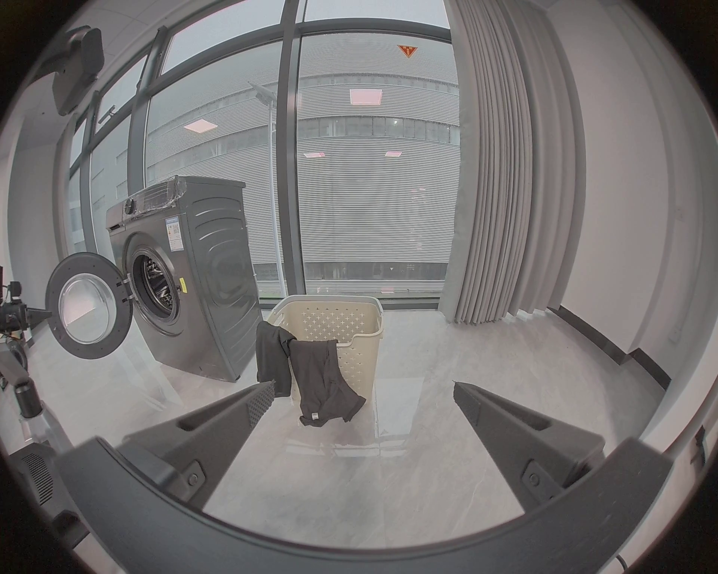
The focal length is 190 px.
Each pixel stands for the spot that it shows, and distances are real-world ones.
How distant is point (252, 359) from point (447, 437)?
92.8 cm

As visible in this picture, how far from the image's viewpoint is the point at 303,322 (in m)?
0.80

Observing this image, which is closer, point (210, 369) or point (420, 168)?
point (210, 369)

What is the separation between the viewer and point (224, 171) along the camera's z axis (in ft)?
3.42

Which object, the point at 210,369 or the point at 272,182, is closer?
the point at 210,369

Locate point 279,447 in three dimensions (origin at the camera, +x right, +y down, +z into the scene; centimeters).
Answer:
(-26.3, 53.3, 49.6)

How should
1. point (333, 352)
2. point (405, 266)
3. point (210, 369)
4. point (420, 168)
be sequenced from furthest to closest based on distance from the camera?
point (405, 266)
point (420, 168)
point (210, 369)
point (333, 352)

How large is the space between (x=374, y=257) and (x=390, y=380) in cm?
78.5

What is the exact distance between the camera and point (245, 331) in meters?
0.83

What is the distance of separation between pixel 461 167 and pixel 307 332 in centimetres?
116.8

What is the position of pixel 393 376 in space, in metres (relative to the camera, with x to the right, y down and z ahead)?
(0.148, 0.403, 0.807)

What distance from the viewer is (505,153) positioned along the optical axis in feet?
2.50

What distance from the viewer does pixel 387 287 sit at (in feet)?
4.57

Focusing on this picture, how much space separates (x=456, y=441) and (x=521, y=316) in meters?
1.19

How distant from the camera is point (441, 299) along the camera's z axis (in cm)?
124.6

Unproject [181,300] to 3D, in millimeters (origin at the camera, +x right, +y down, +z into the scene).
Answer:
(-657, 53, 558)

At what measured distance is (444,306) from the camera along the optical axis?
3.997 feet

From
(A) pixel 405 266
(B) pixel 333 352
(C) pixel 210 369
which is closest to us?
(B) pixel 333 352

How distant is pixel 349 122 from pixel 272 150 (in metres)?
0.50

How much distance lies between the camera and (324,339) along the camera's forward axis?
2.743ft

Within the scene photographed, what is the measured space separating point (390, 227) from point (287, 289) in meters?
0.78

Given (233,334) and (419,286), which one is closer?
(233,334)

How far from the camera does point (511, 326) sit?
1.11 metres
